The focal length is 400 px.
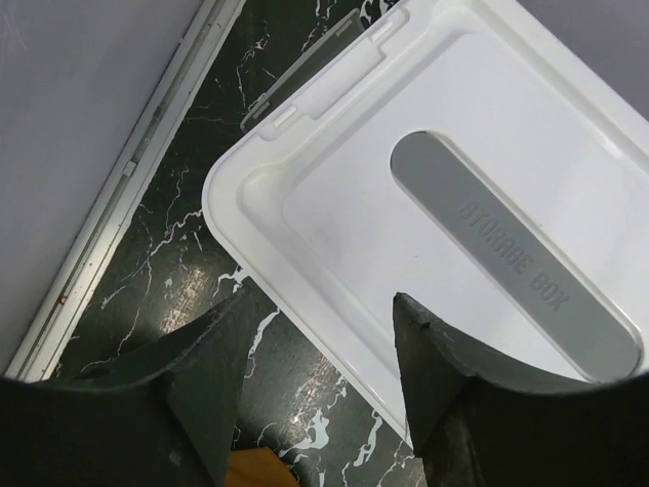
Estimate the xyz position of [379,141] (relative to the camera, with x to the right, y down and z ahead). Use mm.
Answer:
(31, -57, 226)

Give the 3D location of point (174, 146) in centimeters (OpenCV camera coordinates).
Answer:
(-13.3, -8.6, 35.4)

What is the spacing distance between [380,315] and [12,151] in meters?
0.239

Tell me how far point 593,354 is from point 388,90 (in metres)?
0.199

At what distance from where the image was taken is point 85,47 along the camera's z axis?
0.255m

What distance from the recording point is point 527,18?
23.4 cm

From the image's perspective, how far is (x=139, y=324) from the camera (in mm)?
351

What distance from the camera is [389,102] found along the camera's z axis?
22.6 cm

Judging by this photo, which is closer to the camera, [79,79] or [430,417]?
[430,417]

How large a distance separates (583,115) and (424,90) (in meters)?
0.104

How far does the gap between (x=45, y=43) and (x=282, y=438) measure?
34.9 centimetres

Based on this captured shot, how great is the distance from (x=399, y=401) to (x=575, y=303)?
0.124 metres

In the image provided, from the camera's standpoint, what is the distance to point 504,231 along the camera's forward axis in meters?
0.234

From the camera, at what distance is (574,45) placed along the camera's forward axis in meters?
0.345

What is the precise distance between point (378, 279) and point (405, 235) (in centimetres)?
2.9

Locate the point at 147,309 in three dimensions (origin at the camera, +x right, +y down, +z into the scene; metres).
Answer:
(-0.157, 0.058, 0.352)

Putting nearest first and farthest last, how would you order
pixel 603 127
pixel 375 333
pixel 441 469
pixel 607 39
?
pixel 441 469 → pixel 375 333 → pixel 603 127 → pixel 607 39

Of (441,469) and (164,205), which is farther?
(164,205)

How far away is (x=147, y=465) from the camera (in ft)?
0.217

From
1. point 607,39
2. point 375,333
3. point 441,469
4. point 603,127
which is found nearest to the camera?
point 441,469

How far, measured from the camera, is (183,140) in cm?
35.5

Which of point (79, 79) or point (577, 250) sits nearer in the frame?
point (577, 250)

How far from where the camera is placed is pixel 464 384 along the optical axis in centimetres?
7.1
